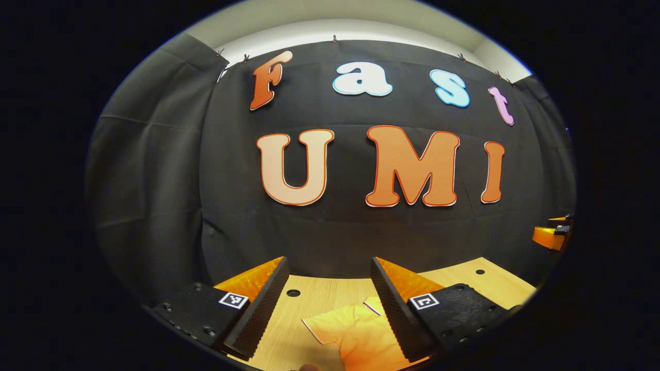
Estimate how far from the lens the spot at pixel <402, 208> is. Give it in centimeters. 52.1 cm.
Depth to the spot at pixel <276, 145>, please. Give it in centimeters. 59.1 cm.
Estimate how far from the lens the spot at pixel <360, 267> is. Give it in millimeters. 595 mm.
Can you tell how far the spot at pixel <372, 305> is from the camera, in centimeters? 39.8 cm.
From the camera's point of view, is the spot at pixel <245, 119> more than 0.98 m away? No.
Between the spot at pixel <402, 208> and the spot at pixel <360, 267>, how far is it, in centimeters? 32.0 cm.
